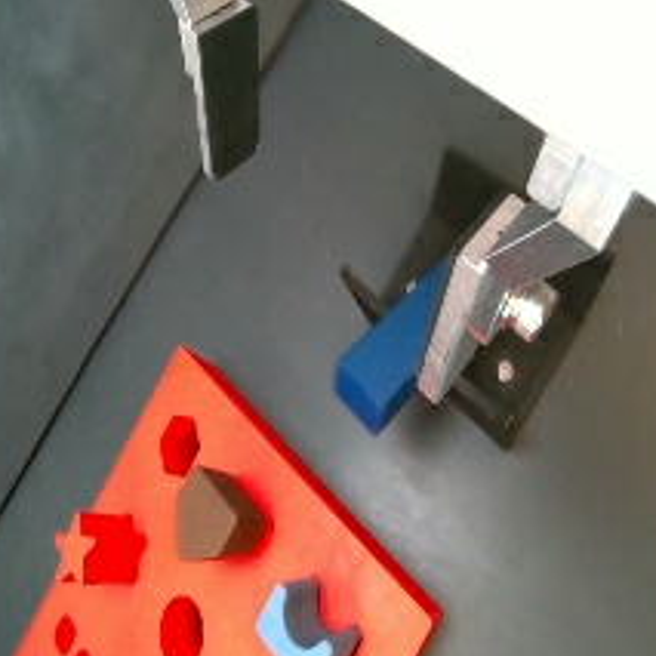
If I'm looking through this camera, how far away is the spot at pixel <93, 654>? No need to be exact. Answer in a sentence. The z-distance from the camera to the spot at pixel <93, 654> is 33 cm.
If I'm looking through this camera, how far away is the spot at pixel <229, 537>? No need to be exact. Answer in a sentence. The z-distance from the camera to the spot at pixel <229, 537> is 27 cm.
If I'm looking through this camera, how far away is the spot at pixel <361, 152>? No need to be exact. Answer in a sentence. The z-distance from the camera to the spot at pixel <361, 152> is 41 cm.
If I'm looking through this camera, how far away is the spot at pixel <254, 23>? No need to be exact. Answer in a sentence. The z-distance from the camera to the spot at pixel <254, 23> is 13 cm.
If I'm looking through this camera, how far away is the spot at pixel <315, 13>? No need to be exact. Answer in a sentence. The z-distance from the camera to the spot at pixel <315, 13> is 46 cm.
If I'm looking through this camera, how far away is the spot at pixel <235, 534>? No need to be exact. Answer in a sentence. The z-distance from the camera to the spot at pixel <235, 534> is 27 cm.
